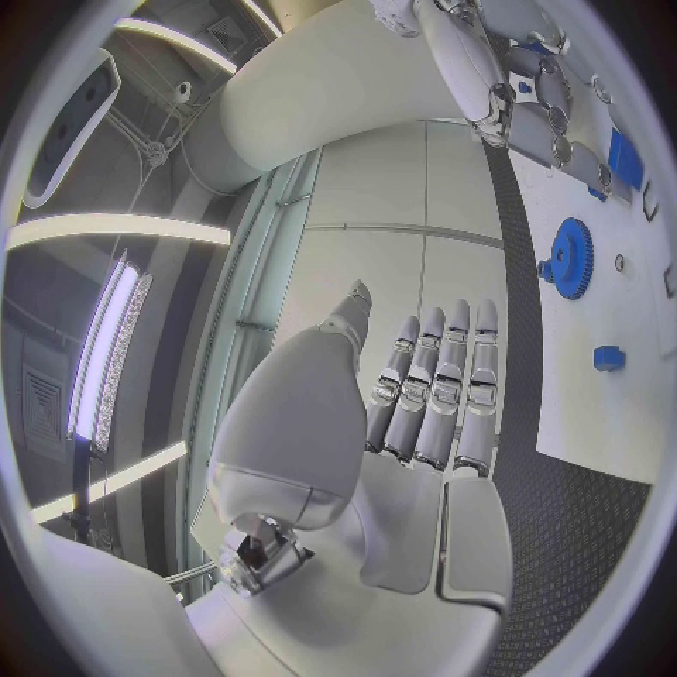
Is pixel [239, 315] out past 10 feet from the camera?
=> no
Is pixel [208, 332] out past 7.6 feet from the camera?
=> no
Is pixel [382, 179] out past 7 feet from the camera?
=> no
